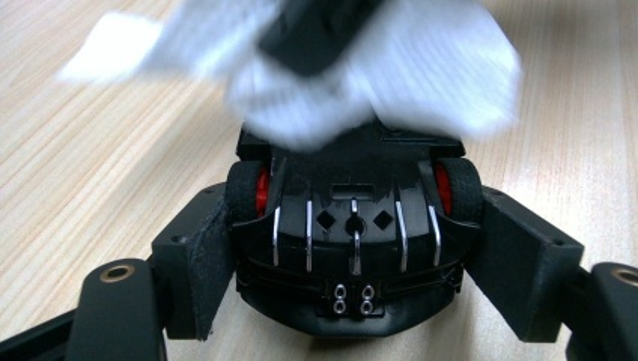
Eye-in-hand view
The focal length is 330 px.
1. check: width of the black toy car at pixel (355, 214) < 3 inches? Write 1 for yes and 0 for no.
1
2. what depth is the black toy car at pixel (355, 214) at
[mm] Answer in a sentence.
From where the picture was taken, the black toy car at pixel (355, 214) is about 71 millimeters away.
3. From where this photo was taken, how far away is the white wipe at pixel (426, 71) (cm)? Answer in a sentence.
In this image, the depth of the white wipe at pixel (426, 71) is roughly 8.9 centimeters.
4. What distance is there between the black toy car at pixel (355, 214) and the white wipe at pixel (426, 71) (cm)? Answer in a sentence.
The estimated distance from the white wipe at pixel (426, 71) to the black toy car at pixel (355, 214) is 4.7 centimeters.
